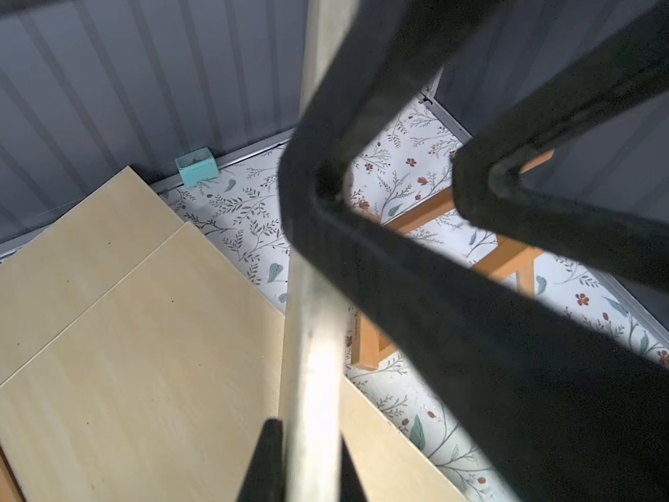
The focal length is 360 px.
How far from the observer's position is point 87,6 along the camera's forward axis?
35.3cm

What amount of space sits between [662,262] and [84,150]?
596 mm

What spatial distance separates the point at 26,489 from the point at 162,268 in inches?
9.41

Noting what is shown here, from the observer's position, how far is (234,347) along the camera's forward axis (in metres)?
0.406

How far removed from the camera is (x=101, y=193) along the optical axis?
0.488m

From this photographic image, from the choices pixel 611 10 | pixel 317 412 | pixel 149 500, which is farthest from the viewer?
pixel 611 10

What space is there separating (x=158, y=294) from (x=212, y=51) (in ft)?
1.028

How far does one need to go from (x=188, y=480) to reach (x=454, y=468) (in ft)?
0.905

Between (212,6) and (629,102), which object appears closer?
(629,102)

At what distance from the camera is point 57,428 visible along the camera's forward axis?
360mm

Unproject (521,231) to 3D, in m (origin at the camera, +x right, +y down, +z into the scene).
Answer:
(0.042, -0.005, 0.090)

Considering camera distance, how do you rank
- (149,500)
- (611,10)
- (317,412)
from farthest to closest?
(611,10)
(149,500)
(317,412)

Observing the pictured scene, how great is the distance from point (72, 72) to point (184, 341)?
33.4cm

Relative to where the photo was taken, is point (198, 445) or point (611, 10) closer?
point (198, 445)

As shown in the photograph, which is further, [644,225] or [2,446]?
[2,446]

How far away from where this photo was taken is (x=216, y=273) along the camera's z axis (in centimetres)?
44.0

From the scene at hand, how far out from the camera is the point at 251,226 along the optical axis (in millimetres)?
538

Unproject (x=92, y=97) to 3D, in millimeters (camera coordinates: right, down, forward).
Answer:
(-316, -187, 427)

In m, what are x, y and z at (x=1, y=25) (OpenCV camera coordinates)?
(-0.348, -0.220, 0.324)

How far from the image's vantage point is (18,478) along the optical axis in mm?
340

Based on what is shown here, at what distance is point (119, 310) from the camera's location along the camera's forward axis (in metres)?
0.416

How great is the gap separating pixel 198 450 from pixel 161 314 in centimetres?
14.5

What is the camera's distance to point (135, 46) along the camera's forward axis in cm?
41.0
